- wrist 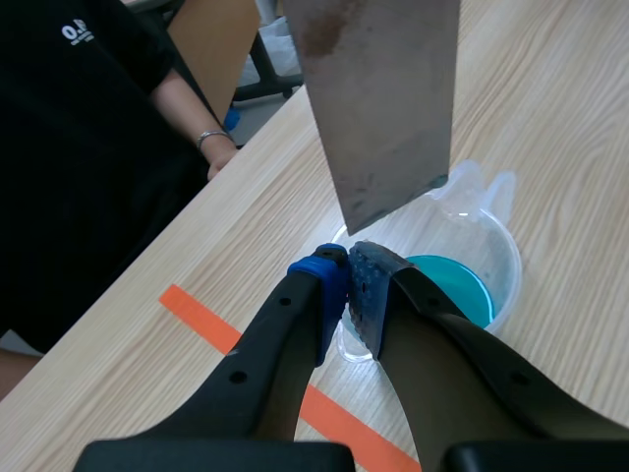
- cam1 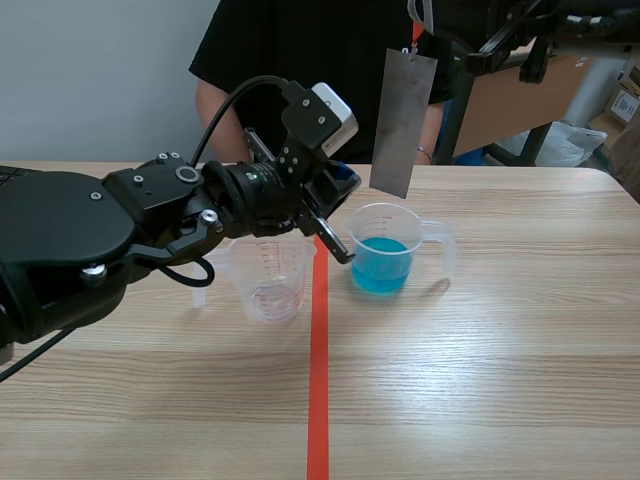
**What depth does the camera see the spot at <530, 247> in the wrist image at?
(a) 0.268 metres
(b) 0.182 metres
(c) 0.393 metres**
(a)

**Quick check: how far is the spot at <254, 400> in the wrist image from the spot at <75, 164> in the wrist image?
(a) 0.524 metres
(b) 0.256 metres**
(a)

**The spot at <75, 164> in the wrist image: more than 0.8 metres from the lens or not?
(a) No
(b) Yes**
(a)

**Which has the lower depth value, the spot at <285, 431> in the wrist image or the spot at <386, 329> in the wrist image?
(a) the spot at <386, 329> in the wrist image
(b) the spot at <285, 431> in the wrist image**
(b)

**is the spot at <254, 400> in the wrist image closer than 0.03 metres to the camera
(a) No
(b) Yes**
(a)

